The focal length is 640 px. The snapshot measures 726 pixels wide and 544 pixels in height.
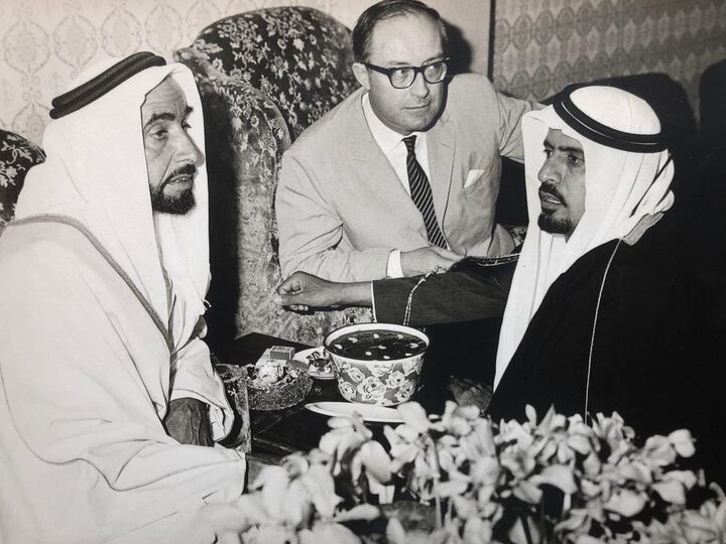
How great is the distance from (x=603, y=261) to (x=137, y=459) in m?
0.79

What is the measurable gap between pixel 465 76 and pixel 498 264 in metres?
0.39

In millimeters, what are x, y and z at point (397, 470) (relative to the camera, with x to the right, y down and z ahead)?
(47, 270, 861)

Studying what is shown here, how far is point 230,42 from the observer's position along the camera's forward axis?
137 cm

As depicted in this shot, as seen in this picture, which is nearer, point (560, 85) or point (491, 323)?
point (491, 323)

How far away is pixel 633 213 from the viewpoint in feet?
3.47

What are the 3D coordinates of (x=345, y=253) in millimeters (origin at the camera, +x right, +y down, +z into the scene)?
(-34, -37, 1252)

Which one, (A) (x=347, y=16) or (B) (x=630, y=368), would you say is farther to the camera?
(A) (x=347, y=16)

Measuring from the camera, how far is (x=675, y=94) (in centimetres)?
129

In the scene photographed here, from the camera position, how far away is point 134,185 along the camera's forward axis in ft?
3.10

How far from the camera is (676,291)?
1.03m

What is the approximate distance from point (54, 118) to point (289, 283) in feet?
1.66

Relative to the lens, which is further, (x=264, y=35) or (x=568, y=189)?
(x=264, y=35)

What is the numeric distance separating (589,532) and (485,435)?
24 centimetres

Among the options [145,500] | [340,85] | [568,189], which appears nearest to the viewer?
[145,500]

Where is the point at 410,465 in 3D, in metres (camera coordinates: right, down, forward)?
(0.07, 0.27, 0.88)

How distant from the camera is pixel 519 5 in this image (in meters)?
1.38

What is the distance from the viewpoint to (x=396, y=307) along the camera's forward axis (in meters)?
1.23

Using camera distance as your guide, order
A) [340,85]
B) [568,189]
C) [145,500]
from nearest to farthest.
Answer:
1. [145,500]
2. [568,189]
3. [340,85]

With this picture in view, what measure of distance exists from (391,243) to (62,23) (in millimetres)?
711

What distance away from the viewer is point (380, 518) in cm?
93

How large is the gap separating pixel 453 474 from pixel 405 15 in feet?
2.65

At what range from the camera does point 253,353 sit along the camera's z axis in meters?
1.23
